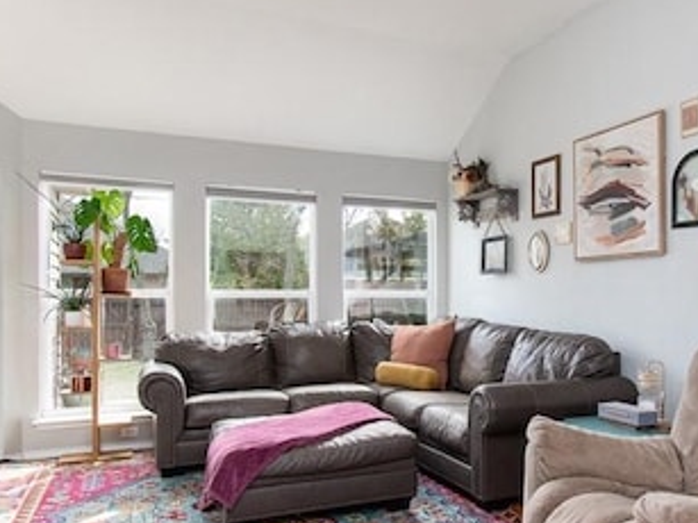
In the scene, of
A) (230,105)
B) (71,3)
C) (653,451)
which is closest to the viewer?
(653,451)

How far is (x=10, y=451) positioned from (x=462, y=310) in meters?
3.46

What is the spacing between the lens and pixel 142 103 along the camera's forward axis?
5.02 metres

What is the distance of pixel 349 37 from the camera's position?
15.1ft

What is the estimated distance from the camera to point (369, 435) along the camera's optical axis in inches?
129

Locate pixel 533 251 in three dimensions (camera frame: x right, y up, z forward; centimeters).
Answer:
(135, 7, 457)

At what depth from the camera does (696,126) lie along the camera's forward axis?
10.1ft

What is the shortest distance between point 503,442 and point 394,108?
2998 millimetres

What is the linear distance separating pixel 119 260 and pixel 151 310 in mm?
590

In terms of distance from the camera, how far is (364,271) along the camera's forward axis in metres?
5.82

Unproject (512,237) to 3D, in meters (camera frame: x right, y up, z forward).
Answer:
(1.27, 0.18, 4.86)

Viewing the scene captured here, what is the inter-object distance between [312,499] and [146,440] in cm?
232

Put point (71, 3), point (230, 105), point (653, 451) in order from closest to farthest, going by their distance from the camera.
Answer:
point (653, 451)
point (71, 3)
point (230, 105)

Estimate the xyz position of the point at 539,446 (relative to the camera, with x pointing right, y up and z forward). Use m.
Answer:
(0.67, -0.65, 2.16)

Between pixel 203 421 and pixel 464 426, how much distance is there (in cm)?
170

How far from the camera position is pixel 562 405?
323 cm

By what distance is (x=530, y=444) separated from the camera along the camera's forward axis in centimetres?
221

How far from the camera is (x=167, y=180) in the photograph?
17.5 ft

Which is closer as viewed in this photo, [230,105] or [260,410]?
[260,410]

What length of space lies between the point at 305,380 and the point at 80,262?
1.76 metres

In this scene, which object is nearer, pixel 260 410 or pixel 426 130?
pixel 260 410

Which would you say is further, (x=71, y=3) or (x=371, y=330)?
(x=371, y=330)

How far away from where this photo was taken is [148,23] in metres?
4.38
